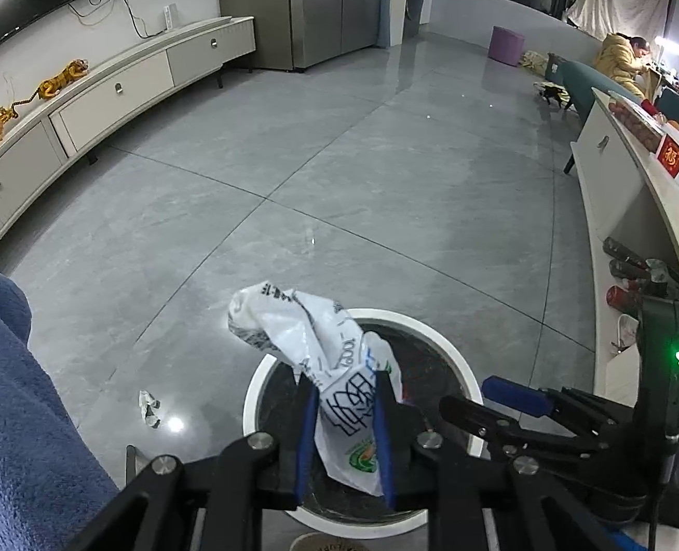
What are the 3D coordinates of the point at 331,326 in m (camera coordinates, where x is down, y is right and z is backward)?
(0.019, -0.003, -0.119)

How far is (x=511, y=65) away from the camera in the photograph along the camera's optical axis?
88.54 inches

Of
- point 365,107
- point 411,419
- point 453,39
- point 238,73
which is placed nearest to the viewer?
point 411,419

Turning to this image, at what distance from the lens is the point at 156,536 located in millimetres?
40

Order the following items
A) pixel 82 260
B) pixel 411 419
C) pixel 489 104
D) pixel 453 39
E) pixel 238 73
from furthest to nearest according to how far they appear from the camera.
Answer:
pixel 453 39 > pixel 238 73 > pixel 489 104 > pixel 82 260 > pixel 411 419

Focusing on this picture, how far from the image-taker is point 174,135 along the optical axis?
3.772ft

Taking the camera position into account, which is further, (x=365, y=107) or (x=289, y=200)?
(x=365, y=107)

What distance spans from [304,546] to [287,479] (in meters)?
0.479

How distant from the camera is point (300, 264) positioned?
74.0 centimetres

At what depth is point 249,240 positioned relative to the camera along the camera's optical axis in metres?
0.784

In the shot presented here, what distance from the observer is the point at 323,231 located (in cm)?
80.4

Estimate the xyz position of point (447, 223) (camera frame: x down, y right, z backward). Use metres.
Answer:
(-0.147, 0.298, -0.841)

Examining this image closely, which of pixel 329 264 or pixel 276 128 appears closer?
pixel 329 264

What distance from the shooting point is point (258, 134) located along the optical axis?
1.112m

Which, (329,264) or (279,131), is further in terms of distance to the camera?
(279,131)

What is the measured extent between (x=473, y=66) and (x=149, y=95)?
226.8cm

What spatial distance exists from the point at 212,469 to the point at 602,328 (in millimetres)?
725

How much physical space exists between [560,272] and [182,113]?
1.689 meters

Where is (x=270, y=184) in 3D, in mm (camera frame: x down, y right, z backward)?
(-273, -205, -915)

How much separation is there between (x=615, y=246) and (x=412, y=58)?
197.6 centimetres

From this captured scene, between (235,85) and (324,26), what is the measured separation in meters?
0.612

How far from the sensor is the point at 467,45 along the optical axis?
2.604 metres

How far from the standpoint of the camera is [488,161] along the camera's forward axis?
3.467 feet
